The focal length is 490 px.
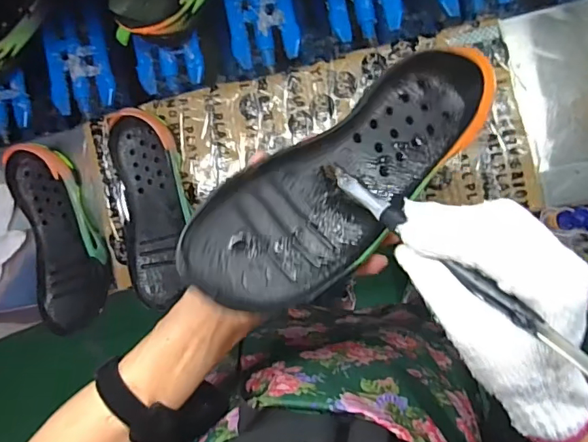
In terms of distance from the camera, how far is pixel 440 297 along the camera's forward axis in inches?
11.40

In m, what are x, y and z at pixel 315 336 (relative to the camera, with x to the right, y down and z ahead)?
(0.026, 0.136, 0.578)

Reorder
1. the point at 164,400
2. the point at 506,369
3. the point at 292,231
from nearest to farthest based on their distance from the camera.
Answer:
the point at 506,369 < the point at 292,231 < the point at 164,400

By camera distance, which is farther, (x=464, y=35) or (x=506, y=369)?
(x=464, y=35)

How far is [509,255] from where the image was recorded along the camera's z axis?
27.5cm

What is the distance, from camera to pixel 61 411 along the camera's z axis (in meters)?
0.378

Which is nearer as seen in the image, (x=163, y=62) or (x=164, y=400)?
(x=164, y=400)

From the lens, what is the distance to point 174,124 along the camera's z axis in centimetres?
65.8

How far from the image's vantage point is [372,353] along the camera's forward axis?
48.4cm

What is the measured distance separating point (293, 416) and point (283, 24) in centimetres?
50.2

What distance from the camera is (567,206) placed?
1.915 ft

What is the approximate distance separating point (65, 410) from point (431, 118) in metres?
0.363

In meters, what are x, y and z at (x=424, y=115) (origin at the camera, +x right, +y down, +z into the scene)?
(0.101, -0.082, 0.381)

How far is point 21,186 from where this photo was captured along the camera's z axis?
671 millimetres

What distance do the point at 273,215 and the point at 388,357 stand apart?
8.93 inches

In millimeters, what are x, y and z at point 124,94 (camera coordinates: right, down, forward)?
(-305, -228, 882)

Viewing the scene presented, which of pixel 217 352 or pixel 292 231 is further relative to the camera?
pixel 217 352

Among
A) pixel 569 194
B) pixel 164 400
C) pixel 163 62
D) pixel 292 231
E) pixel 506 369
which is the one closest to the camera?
pixel 506 369

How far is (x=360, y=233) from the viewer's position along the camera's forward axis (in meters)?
0.352

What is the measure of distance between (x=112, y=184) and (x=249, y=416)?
1.339ft

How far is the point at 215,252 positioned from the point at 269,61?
422 millimetres

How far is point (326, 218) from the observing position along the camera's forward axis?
13.80 inches

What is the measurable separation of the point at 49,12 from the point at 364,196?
23.14 inches
